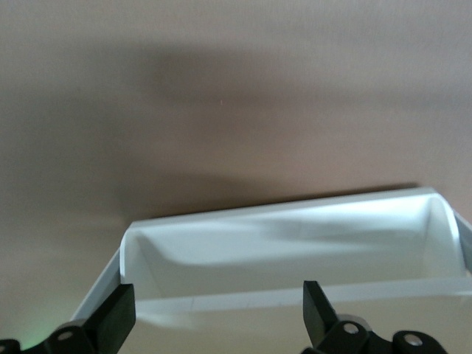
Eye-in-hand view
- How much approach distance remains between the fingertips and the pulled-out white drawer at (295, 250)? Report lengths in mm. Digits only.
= 79
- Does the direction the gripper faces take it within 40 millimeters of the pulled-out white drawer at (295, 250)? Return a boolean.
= false
